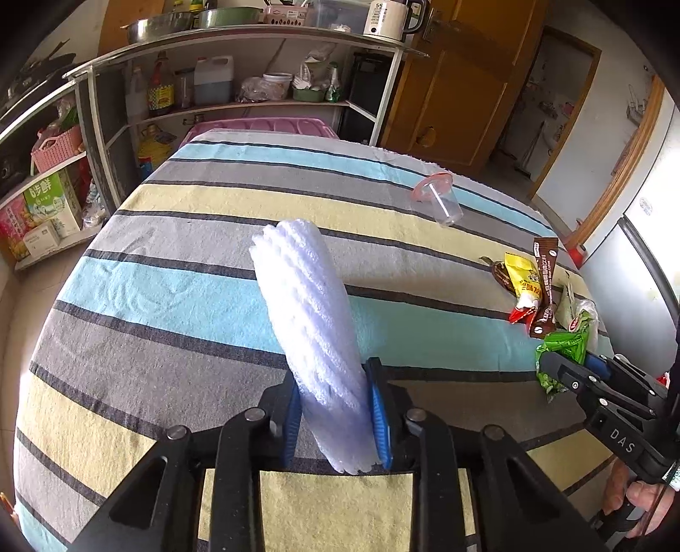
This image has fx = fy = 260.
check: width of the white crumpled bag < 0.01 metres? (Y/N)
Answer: N.
